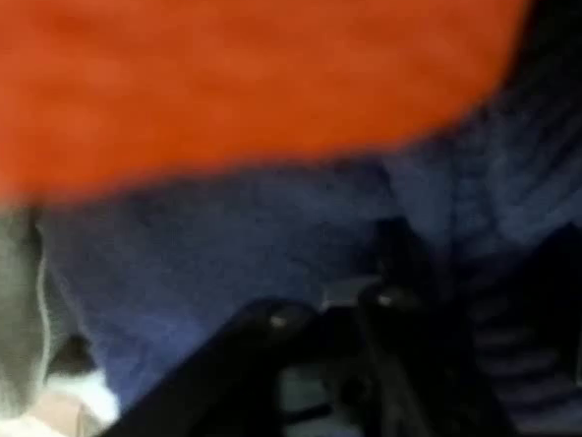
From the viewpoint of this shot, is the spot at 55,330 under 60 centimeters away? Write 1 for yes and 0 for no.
1
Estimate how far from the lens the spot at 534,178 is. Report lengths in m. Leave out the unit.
0.147
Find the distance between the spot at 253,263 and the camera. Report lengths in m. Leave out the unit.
0.166
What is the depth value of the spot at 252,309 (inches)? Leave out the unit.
4.8
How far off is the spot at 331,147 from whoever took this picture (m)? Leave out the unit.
0.161
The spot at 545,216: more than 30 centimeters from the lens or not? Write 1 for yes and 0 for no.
0
